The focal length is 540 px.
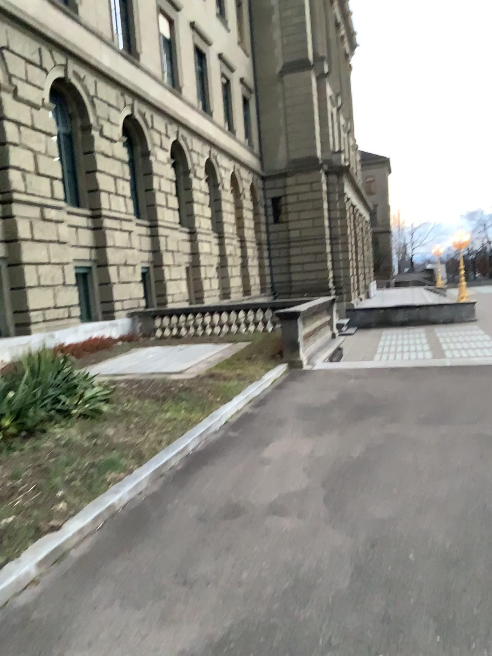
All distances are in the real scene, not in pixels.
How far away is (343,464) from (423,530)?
136cm

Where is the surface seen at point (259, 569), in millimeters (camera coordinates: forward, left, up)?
(2959, -76, -1349)

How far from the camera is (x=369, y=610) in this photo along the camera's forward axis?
2545 millimetres

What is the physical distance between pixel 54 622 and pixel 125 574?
49 centimetres

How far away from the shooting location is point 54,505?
3834 mm

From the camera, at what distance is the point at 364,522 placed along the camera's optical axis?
11.3ft

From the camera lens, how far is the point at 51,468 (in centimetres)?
445

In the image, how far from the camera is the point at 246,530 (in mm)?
3443

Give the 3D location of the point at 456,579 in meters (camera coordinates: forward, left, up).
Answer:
(2.76, -1.07, -1.31)

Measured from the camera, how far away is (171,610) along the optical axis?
104 inches

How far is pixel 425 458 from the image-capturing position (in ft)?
15.0

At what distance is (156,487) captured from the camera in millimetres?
4367

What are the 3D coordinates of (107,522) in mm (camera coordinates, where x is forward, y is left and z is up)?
(3715, 937, -1379)

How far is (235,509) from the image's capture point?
3.78 m
